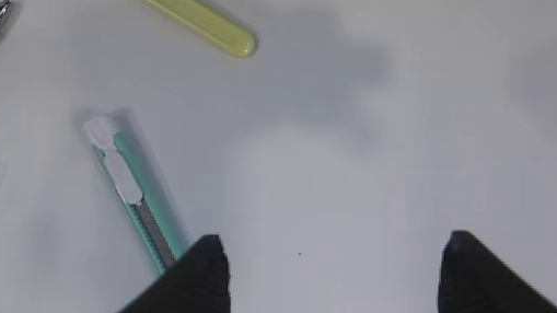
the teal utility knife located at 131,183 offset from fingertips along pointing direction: 14cm
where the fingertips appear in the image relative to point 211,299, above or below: above
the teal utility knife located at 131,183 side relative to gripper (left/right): left
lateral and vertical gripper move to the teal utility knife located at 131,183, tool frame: 10cm left, then 6cm down
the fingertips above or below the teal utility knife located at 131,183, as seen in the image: below
